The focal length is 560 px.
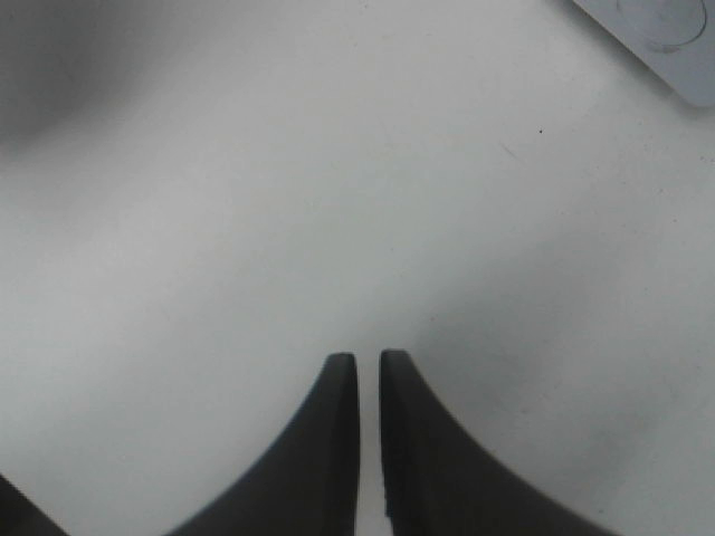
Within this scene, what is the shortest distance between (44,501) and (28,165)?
0.423 ft

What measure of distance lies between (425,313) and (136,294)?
0.116 metres

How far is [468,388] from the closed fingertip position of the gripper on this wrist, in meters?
0.125

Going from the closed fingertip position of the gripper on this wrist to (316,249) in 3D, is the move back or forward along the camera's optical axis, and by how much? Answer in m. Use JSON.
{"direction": "forward", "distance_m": 0.116}

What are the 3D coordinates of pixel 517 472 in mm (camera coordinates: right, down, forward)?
(66, 93, 233)

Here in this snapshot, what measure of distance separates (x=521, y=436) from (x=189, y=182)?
172mm

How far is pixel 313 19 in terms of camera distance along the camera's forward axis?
242 millimetres

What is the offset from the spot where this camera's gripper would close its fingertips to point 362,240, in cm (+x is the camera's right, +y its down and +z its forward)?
(-0.3, -4.2, 11.8)

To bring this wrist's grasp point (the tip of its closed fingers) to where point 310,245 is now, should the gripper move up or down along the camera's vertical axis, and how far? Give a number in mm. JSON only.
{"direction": "up", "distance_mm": 40}

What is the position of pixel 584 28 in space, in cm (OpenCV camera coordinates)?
(10.3, -10.0, 25.6)

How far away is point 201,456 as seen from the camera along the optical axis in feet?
0.724

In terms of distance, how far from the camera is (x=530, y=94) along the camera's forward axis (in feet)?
0.819

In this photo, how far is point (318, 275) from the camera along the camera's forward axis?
23.1 centimetres

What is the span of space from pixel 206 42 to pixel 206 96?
0.92 inches

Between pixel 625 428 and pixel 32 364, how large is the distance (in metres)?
0.240

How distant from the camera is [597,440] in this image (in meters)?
0.237

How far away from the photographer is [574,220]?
9.65 inches

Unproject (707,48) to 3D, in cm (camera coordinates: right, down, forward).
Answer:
(13.1, -7.5, 21.1)

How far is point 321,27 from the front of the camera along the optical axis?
0.794 ft

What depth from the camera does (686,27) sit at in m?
0.211

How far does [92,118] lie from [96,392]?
109 millimetres

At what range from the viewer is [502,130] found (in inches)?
9.70
